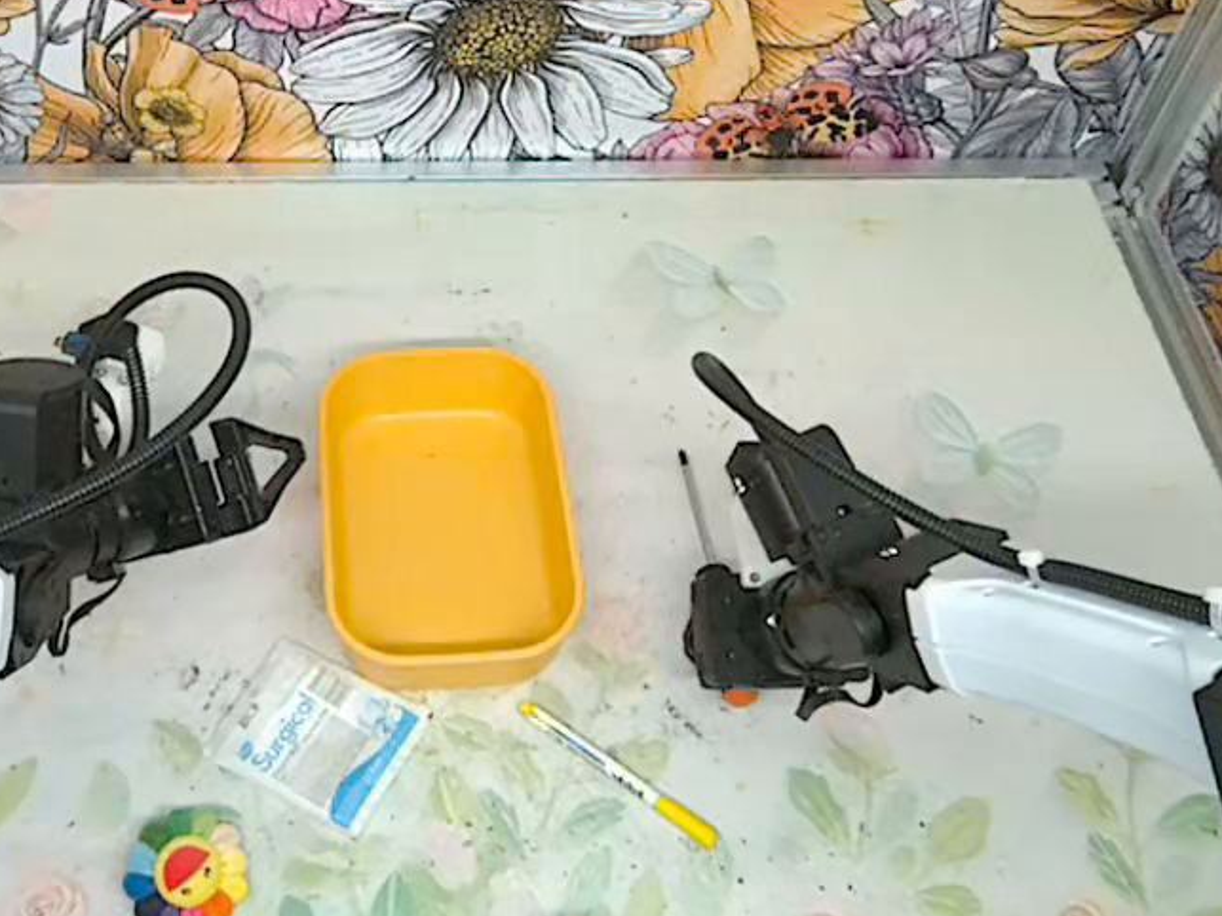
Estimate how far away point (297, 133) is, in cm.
125.3
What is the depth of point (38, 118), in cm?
124.2
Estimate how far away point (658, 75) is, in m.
1.205
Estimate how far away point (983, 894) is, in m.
0.858
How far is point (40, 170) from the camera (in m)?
1.283
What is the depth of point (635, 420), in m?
1.088
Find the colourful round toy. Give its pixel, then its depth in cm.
(189, 871), 84.9 cm
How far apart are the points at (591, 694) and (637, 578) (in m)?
0.092
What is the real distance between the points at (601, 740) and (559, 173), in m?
0.539
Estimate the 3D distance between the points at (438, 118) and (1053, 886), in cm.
72.9
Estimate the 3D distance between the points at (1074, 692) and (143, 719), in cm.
56.4
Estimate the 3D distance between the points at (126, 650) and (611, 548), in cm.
33.9
